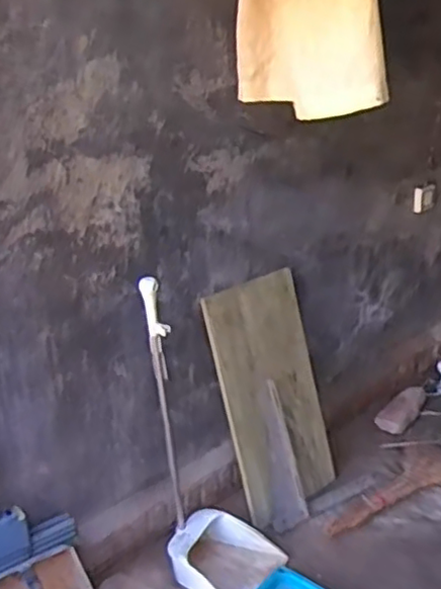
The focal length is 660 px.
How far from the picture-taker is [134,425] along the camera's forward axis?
1.717 metres

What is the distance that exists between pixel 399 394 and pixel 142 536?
3.622 ft

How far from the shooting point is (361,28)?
54.77 inches

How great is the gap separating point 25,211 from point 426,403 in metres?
1.605

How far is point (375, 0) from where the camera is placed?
138.1cm

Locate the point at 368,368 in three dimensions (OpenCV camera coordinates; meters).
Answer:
(0.503, 0.255, 2.353)

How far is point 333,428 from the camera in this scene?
7.140ft

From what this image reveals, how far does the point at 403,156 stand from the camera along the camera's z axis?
2184 mm

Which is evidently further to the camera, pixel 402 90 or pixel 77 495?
pixel 402 90

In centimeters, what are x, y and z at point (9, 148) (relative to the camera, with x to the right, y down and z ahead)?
(-42.5, -29.5, 130.1)

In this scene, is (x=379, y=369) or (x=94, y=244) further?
(x=379, y=369)

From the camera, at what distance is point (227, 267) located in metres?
1.825

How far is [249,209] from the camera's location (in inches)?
71.53

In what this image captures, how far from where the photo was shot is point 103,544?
1723mm

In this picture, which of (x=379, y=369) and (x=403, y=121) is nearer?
(x=403, y=121)

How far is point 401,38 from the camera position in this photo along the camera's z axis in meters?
2.145

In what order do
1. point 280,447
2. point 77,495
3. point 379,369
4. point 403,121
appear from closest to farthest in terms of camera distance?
point 77,495, point 280,447, point 403,121, point 379,369

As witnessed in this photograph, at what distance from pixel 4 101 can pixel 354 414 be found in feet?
5.025

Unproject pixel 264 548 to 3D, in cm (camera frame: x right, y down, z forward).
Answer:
(11.2, 66.5, 177.1)

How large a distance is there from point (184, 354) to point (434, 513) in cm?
82.2

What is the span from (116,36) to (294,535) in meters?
1.361

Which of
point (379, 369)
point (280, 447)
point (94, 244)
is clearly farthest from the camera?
point (379, 369)

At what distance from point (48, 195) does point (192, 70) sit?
46.5 cm
